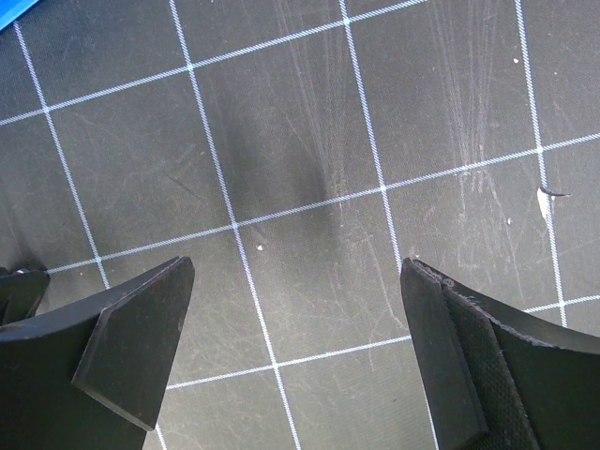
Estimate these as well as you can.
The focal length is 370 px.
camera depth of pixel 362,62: 23.3 cm
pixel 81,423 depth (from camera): 7.8 cm
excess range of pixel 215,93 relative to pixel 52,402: 17.2 cm
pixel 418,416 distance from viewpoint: 27.3 cm
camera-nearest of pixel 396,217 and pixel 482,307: Pixel 482,307
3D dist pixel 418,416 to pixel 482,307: 22.4 cm
